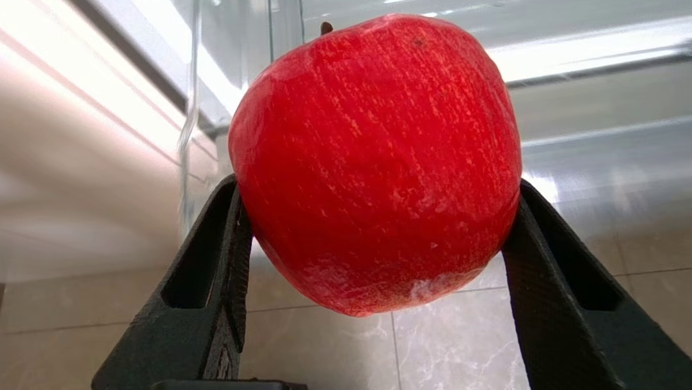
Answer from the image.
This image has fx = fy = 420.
camera depth of point (646, 57): 40 centimeters.
point (48, 316) compared to point (690, 259), nearer: Point (690, 259).
distance point (12, 318) to point (667, 292): 185 centimeters.
point (667, 292) depth (from camera): 105 centimeters.
d(point (48, 316), point (503, 361)): 132 centimeters.
point (463, 341) depth estimate: 107 centimeters.
distance from point (690, 259) to point (646, 57): 94 centimeters.
point (12, 318) camera range: 125 centimeters.
